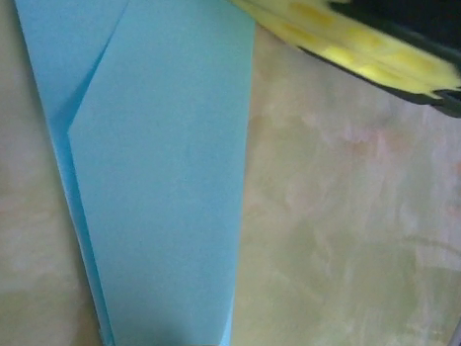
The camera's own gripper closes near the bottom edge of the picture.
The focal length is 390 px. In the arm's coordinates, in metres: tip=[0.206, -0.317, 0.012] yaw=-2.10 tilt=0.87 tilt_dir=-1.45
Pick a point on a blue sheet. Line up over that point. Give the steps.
Blue sheet: pixel (141, 67)
Going straight down, the gripper lands at: (192, 339)
Offset right in the image ≈ -0.017 m
Offset up in the image ≈ 0.062 m
Image right, in the arm's axes = (cos(yaw), sin(yaw)) = (cos(-2.10), sin(-2.10)) = (-0.505, -0.863)
Image up, in the arm's axes = (-sin(yaw), cos(yaw)) = (0.863, -0.505)
Move = offset right * image right + offset up * image up = -0.017 * (-0.505, -0.863) + 0.062 * (0.863, -0.505) = (0.062, -0.017) m
Target = tip + move = (0.206, -0.317) + (0.062, -0.017) = (0.268, -0.334) m
Length of the move = sqrt(0.062^2 + (-0.017)^2) = 0.064 m
Already lined up (within 0.02 m)? 0.064 >= 0.02, so no
